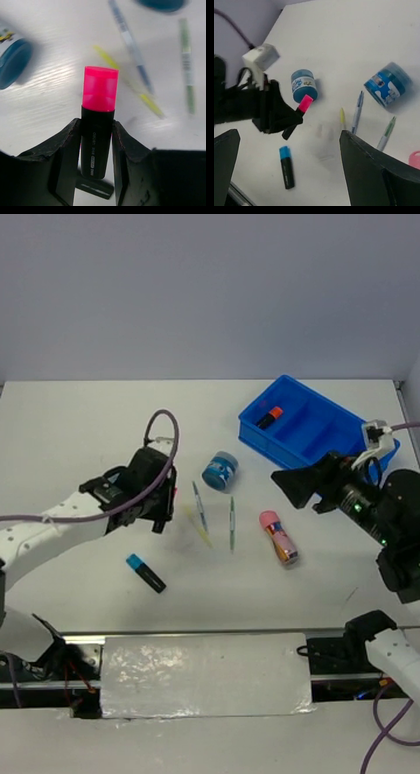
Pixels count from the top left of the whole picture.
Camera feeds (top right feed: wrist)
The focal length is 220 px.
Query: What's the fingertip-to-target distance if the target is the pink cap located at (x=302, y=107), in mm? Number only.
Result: 288
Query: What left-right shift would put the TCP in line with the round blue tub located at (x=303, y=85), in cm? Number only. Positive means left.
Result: -2.1
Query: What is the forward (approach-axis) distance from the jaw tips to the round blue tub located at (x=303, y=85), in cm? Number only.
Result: 31.2
